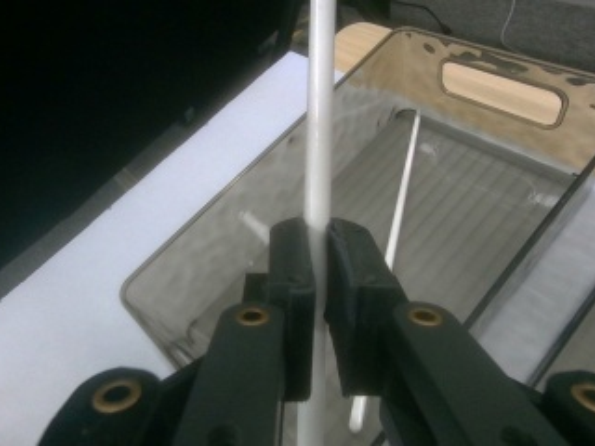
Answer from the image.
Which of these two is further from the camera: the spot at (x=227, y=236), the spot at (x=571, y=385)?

spot at (x=227, y=236)

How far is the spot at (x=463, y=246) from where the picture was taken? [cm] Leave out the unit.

26.8

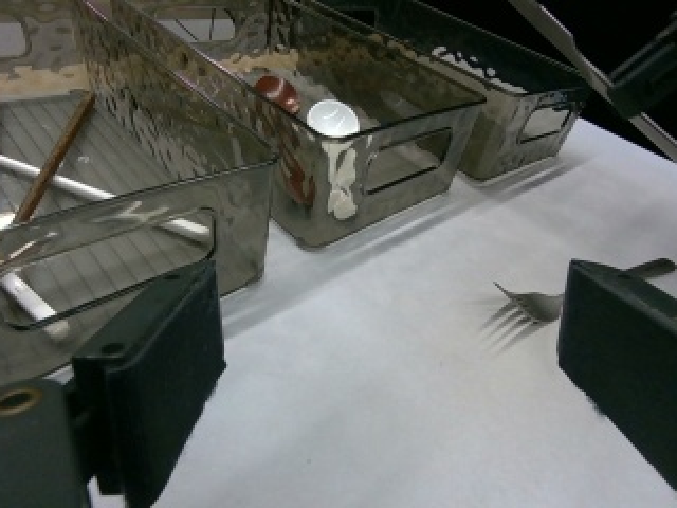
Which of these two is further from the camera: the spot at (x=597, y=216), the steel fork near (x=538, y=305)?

spot at (x=597, y=216)

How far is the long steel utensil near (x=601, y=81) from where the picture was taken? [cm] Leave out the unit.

28.0

